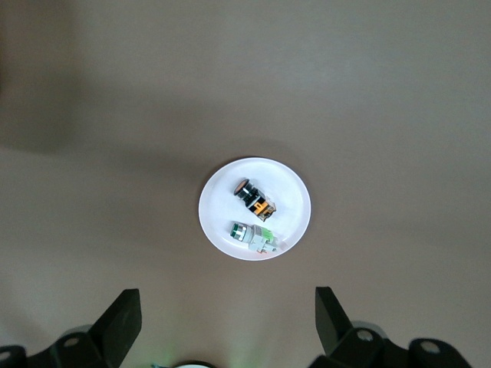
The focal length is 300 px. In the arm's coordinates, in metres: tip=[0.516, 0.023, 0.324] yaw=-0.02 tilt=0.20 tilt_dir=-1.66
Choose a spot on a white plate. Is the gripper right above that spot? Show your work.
White plate: pixel (292, 191)
Spot straight below the gripper: (240, 159)
Error right in the picture ~ 0.084 m
Error up in the picture ~ -0.056 m
Picture right, in the arm's axes = (cos(yaw), sin(yaw)) = (cos(-0.02), sin(-0.02)) = (1.000, -0.020)
Picture up, in the arm's axes = (-sin(yaw), cos(yaw)) = (0.020, 1.000)
Move = error right * picture right + error up * picture up = 0.084 * (1.000, -0.020) + (-0.056) * (0.020, 1.000) = (0.083, -0.058) m
Goal = tip + move = (0.516, 0.023) + (0.083, -0.058) = (0.599, -0.035) m
Length of the move = sqrt(0.083**2 + (-0.058)**2) = 0.101 m
Lined up (within 0.02 m)? 0.101 >= 0.02, so no
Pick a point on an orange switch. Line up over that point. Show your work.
Orange switch: pixel (254, 198)
Spot straight below the gripper: (240, 159)
Error right in the picture ~ 0.020 m
Error up in the picture ~ -0.057 m
Picture right, in the arm's axes = (cos(yaw), sin(yaw)) = (cos(-0.02), sin(-0.02)) = (1.000, -0.020)
Picture up, in the arm's axes = (-sin(yaw), cos(yaw)) = (0.020, 1.000)
Move = error right * picture right + error up * picture up = 0.020 * (1.000, -0.020) + (-0.057) * (0.020, 1.000) = (0.019, -0.057) m
Goal = tip + move = (0.516, 0.023) + (0.019, -0.057) = (0.535, -0.034) m
Length of the move = sqrt(0.019**2 + (-0.057)**2) = 0.060 m
Lined up before moving (within 0.02 m)? 0.060 >= 0.02, so no
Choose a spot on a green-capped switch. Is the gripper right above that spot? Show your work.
Green-capped switch: pixel (252, 235)
Spot straight below the gripper: (240, 159)
Error right in the picture ~ 0.017 m
Error up in the picture ~ -0.125 m
Picture right, in the arm's axes = (cos(yaw), sin(yaw)) = (cos(-0.02), sin(-0.02)) = (1.000, -0.020)
Picture up, in the arm's axes = (-sin(yaw), cos(yaw)) = (0.020, 1.000)
Move = error right * picture right + error up * picture up = 0.017 * (1.000, -0.020) + (-0.125) * (0.020, 1.000) = (0.015, -0.125) m
Goal = tip + move = (0.516, 0.023) + (0.015, -0.125) = (0.531, -0.102) m
Length of the move = sqrt(0.015**2 + (-0.125)**2) = 0.126 m
Lined up (within 0.02 m)? 0.126 >= 0.02, so no
